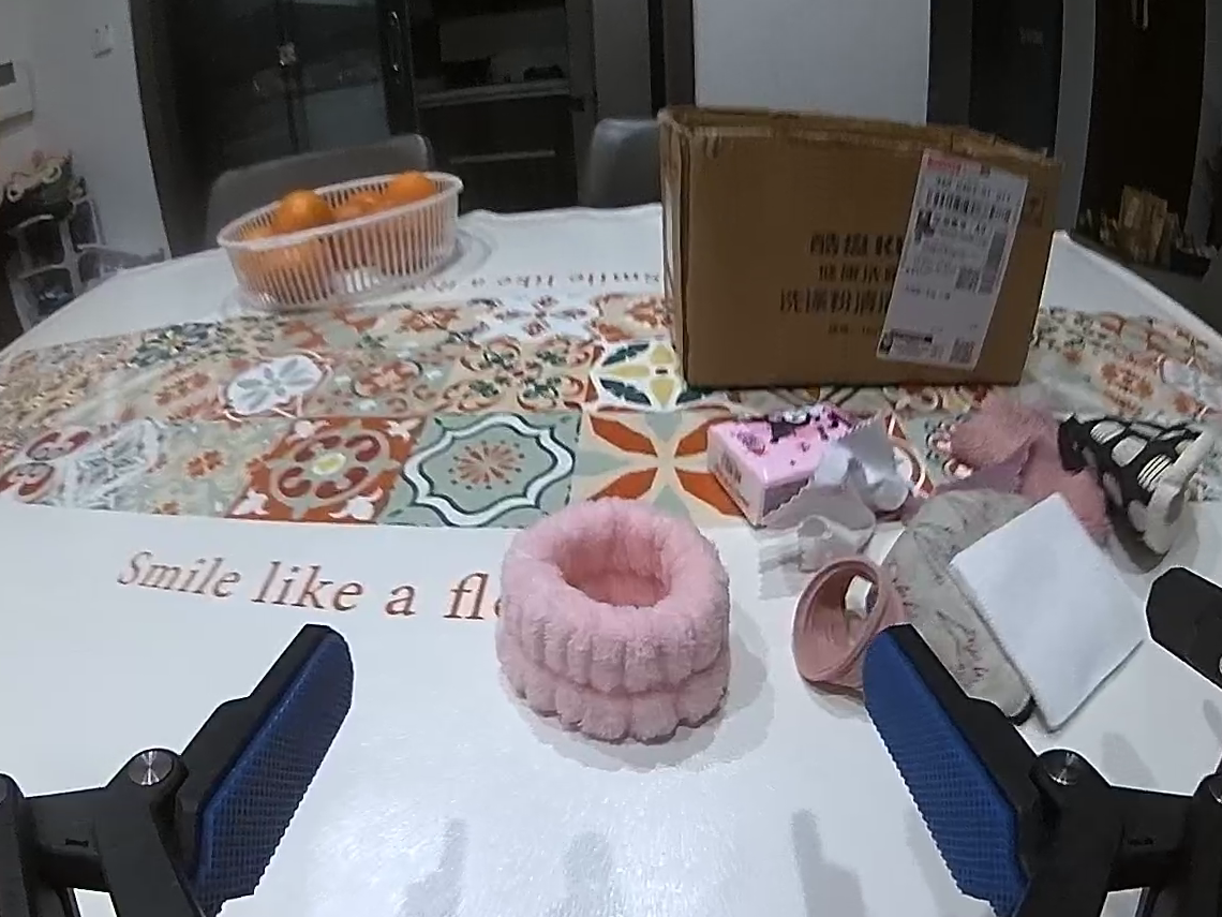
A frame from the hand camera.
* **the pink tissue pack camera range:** 27.5 centimetres
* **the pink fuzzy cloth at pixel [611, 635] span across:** 6.9 centimetres
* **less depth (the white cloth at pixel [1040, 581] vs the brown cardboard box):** the white cloth
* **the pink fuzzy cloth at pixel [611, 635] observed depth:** 17.7 centimetres
